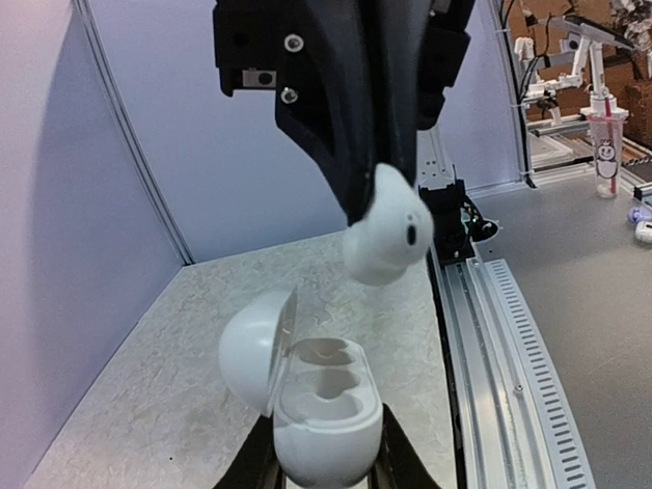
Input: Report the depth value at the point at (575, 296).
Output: 43.6 centimetres
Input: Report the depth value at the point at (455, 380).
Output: 40.8 centimetres
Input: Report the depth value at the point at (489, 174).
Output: 82.6 centimetres
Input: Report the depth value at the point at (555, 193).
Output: 70.3 centimetres
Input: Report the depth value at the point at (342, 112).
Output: 7.7 centimetres
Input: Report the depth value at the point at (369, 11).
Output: 8.8 centimetres
